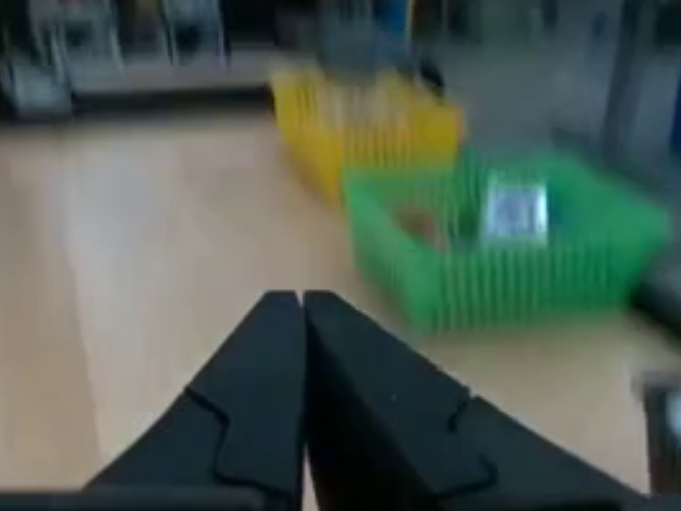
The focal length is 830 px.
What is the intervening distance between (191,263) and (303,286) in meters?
0.06

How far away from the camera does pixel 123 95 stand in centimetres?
62.4

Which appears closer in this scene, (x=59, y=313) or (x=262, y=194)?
(x=59, y=313)

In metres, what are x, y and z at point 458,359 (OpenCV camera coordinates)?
(0.049, 0.044, 0.374)

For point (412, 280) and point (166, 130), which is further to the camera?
point (166, 130)

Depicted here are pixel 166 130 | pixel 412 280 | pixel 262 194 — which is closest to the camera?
pixel 412 280

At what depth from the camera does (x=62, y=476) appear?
29.2cm

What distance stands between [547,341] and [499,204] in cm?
9.1

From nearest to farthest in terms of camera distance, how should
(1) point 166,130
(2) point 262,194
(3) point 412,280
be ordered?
(3) point 412,280 < (2) point 262,194 < (1) point 166,130

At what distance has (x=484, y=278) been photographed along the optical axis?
15.66 inches

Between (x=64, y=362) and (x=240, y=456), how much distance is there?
303 mm

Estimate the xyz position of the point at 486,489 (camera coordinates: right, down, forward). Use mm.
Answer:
(10, 16, 62)

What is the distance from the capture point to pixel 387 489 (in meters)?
0.07

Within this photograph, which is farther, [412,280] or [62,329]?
[412,280]

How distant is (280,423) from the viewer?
0.232ft

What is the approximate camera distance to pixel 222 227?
457mm

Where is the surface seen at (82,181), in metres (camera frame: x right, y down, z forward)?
(-0.159, -0.045, 0.491)

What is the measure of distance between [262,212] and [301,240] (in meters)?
0.04

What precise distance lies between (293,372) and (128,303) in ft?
1.05

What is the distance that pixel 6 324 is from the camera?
0.36 meters

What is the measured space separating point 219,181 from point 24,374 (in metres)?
0.20

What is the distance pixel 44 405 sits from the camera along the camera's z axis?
32.1 cm

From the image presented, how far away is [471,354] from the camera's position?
377mm
